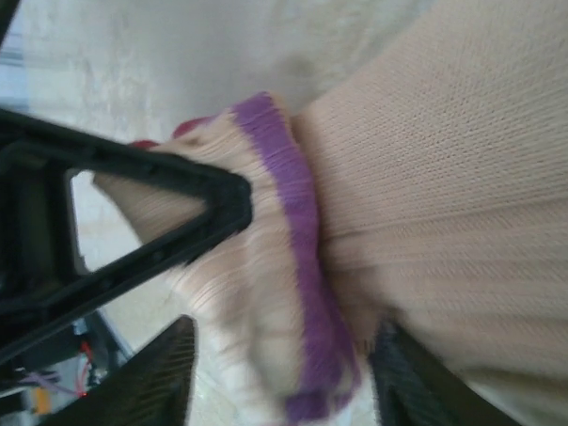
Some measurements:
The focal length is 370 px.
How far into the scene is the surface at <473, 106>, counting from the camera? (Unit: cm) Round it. Roughly 8 cm.
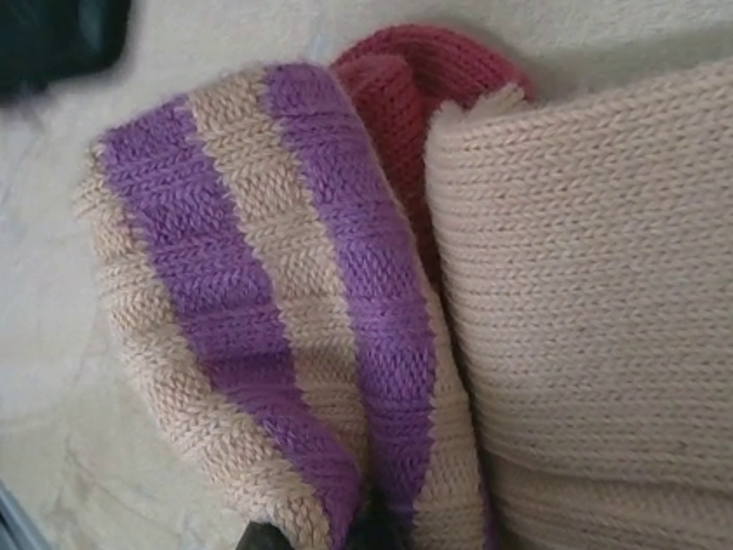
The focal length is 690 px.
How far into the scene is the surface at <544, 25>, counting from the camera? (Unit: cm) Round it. Roughly 10 cm.
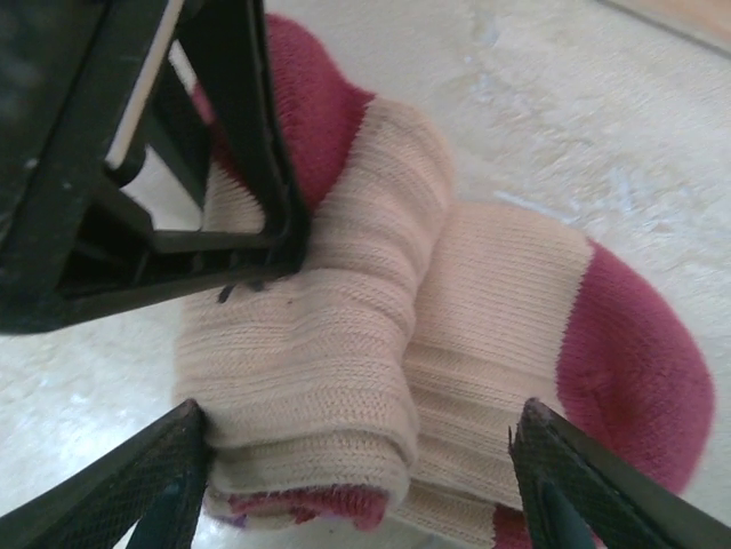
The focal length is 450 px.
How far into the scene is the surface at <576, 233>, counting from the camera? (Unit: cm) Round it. Roughly 12 cm.
